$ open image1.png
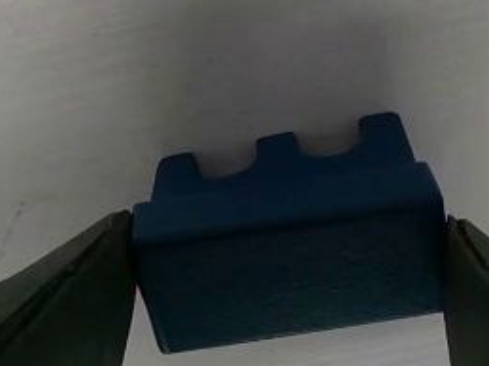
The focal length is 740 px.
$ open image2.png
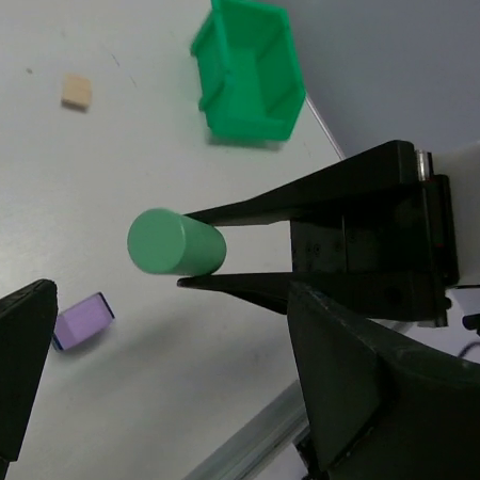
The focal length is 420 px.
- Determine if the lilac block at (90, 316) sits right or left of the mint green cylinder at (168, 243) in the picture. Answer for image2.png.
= left
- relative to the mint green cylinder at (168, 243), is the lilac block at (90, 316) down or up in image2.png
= down
